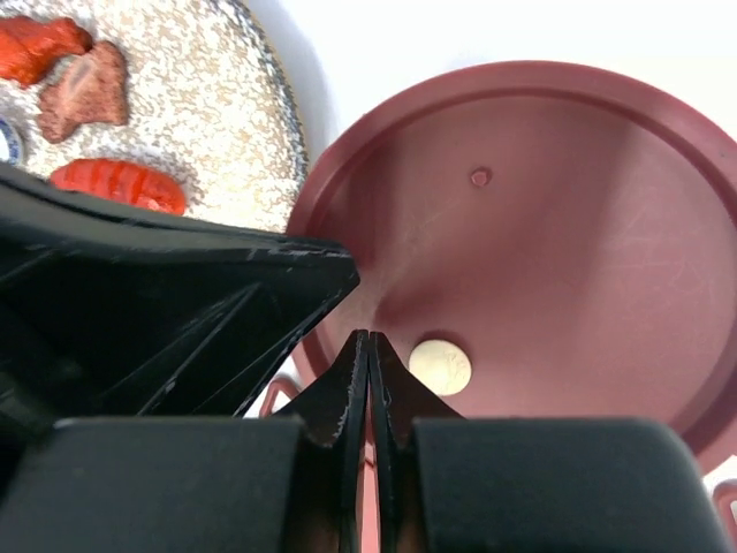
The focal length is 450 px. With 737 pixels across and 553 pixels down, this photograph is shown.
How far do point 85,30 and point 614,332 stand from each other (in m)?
0.320

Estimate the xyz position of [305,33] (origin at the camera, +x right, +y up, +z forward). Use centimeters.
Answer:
(-3.5, 12.9, 23.3)

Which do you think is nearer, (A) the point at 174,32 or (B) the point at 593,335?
(B) the point at 593,335

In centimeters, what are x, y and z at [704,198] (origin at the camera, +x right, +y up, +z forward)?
(8.2, 2.1, 11.1)

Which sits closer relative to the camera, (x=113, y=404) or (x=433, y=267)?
(x=113, y=404)

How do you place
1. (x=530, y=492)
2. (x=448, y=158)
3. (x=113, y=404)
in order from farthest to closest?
(x=448, y=158)
(x=113, y=404)
(x=530, y=492)

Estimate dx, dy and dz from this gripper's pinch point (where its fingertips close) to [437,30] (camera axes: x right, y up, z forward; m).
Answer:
(0.032, 0.139, 0.064)

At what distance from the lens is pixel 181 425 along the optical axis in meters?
0.034

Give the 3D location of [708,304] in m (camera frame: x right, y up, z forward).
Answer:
(0.090, -0.006, 0.120)

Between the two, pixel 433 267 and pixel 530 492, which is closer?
pixel 530 492

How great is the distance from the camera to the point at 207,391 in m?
0.117

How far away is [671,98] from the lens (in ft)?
0.335

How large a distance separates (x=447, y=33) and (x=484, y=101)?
11.7cm

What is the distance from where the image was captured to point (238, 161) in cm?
25.5

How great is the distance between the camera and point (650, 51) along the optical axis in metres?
0.189

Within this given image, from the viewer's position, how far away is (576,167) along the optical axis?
0.117 m

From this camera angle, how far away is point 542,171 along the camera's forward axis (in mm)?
121

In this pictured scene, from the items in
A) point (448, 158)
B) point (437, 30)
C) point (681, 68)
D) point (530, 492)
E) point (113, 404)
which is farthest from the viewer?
point (437, 30)

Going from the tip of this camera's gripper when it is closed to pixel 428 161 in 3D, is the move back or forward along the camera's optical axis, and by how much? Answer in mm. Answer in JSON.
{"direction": "back", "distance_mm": 19}

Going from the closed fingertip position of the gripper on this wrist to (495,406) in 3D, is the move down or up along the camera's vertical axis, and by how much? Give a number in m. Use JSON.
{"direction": "down", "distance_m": 0.023}

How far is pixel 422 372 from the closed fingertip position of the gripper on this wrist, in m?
0.022

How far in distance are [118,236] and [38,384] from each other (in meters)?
0.031

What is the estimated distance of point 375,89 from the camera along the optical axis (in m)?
0.228

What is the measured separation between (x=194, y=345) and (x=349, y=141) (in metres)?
0.071

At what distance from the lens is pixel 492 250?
0.134 meters

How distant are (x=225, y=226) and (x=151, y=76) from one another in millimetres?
195

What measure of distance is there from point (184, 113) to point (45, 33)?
0.091 metres
